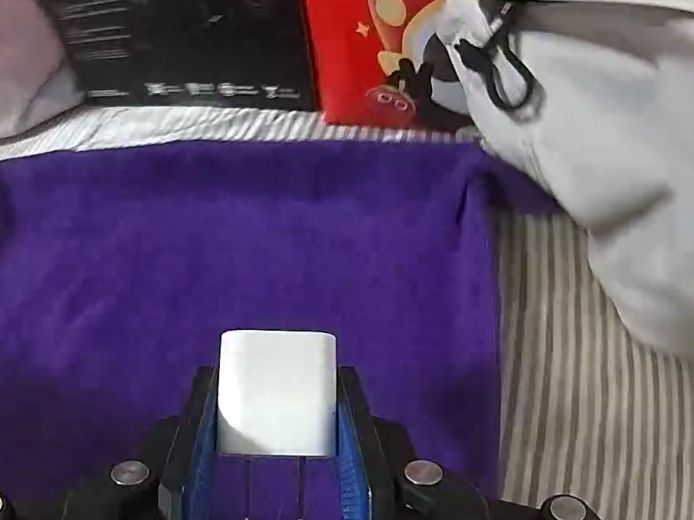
width of the white cube at (277, 377) (centimetres)	2.6
depth of the white cube at (277, 377) (centimetres)	10.4
